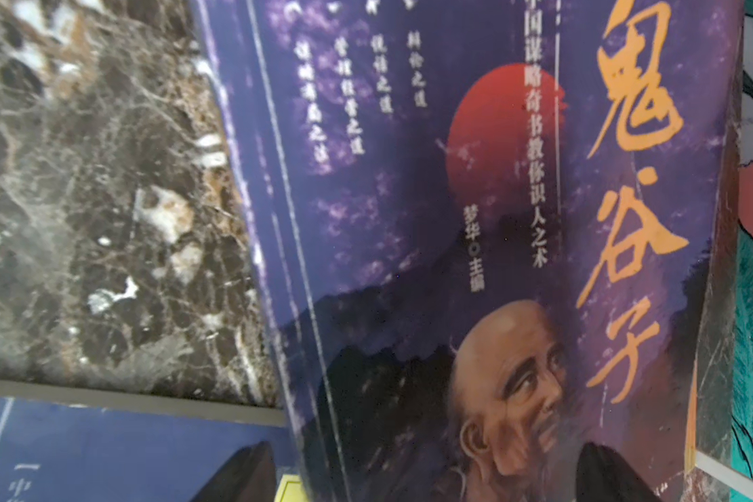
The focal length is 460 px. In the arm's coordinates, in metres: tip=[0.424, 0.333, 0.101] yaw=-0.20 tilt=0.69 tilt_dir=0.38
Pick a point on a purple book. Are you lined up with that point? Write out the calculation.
Purple book: pixel (475, 59)
Spot straight below the gripper: (378, 436)
Gap right in the image: about 0.018 m
Gap up in the image: about 0.080 m
Image right, in the arm's axes = (cos(yaw), sin(yaw)) = (cos(-0.20), sin(-0.20)) = (0.980, -0.199)
Image up, in the arm's axes = (-sin(yaw), cos(yaw)) = (0.199, 0.980)
Move = gap right * image right + gap up * image up = 0.018 * (0.980, -0.199) + 0.080 * (0.199, 0.980) = (0.034, 0.075) m
New position = tip + move = (0.424, 0.333) + (0.034, 0.075) = (0.458, 0.408) m
Length of the move = sqrt(0.034^2 + 0.075^2) = 0.082 m
Lined up (within 0.02 m)? 0.082 >= 0.02, so no
